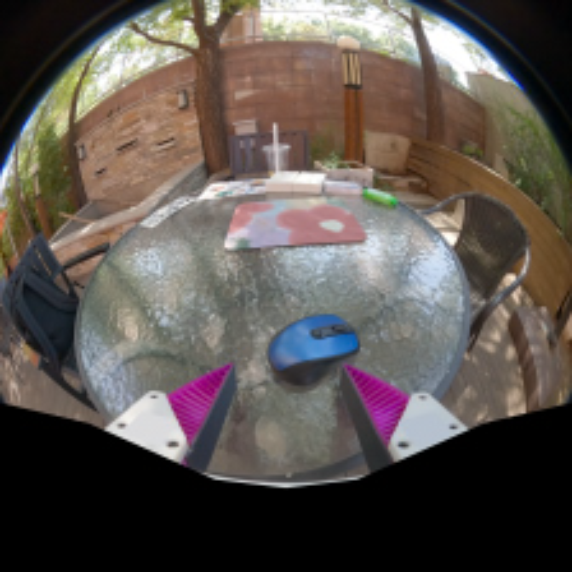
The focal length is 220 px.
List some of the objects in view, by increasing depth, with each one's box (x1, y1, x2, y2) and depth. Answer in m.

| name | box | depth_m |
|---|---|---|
| blue computer mouse | [268, 314, 360, 388] | 0.197 |
| floral mouse pad | [225, 199, 365, 250] | 0.434 |
| green marker | [363, 186, 398, 207] | 0.501 |
| white box | [291, 171, 324, 194] | 0.548 |
| white box | [266, 171, 299, 194] | 0.556 |
| clear plastic cup | [263, 143, 291, 174] | 0.612 |
| black metal chair | [227, 130, 312, 179] | 1.149 |

